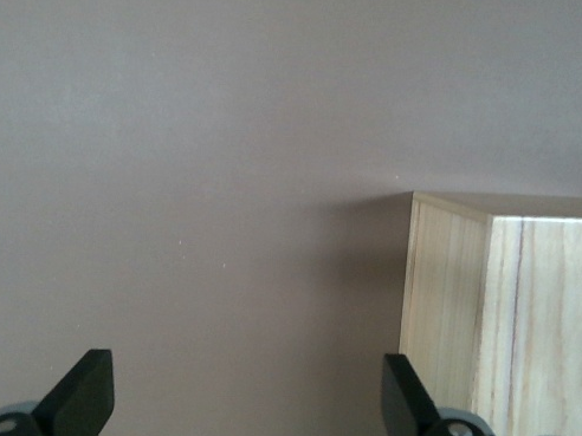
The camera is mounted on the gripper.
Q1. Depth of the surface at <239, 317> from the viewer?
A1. About 63.2 centimetres

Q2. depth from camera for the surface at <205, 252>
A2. About 61.5 centimetres

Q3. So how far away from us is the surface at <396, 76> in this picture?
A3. About 60.1 centimetres

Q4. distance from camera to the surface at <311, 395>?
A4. About 65.7 centimetres

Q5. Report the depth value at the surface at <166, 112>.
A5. About 58.5 centimetres

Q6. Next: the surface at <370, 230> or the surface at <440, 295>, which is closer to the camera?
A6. The surface at <440, 295>

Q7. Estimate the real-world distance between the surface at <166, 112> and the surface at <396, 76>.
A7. About 30.5 centimetres

